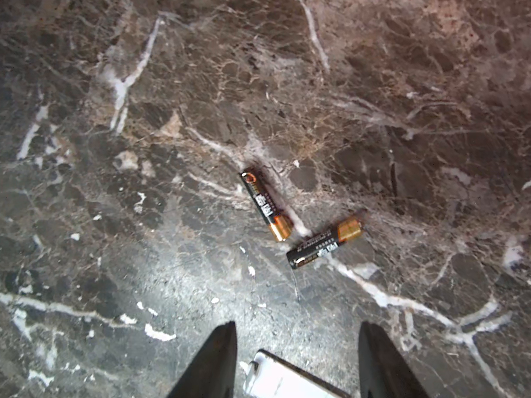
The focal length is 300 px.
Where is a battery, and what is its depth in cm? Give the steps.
Location: (279, 225)
Edges: (245, 169), (286, 238)
Size in the image = √((286 − 245)² + (238 − 169)²) = 80 px
True size ≈ 4.2 cm
Depth = focal length × true size ÷ size in the image = 300 × 4.2 ÷ 80 = 15.8 cm
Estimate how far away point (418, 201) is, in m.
0.161
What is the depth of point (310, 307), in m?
0.172
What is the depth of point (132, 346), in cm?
18.9
